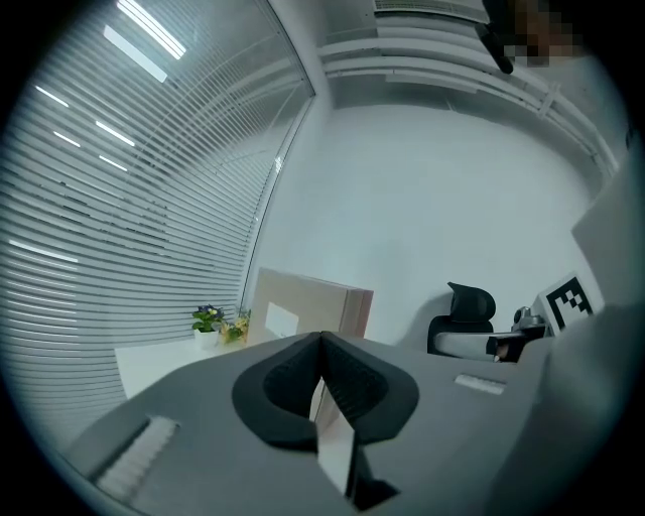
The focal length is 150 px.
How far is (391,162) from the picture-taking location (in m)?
0.830

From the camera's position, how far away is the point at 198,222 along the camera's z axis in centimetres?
42.6

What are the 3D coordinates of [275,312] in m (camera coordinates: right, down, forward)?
(-0.088, 0.105, 0.267)

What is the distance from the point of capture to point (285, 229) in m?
0.857

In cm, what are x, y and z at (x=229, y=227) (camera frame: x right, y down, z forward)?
(-38.0, -12.0, 55.6)

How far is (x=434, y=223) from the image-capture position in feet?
2.265

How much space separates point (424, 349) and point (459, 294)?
13.09 inches

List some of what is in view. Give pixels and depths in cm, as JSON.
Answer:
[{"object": "beige box", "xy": [301, 312], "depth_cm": 23.4}]

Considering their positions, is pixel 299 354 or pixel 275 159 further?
pixel 275 159

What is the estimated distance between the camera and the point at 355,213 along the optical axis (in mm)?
847

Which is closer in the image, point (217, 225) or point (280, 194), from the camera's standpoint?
point (217, 225)

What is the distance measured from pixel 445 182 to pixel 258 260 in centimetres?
112.1

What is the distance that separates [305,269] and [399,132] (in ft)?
3.868

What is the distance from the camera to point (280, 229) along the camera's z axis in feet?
2.667

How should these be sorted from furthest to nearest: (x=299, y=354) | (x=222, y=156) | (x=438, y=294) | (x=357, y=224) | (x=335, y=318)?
(x=357, y=224), (x=438, y=294), (x=222, y=156), (x=335, y=318), (x=299, y=354)

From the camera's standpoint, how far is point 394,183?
80.0 cm

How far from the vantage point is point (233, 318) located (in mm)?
612

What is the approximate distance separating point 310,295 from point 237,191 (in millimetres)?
575
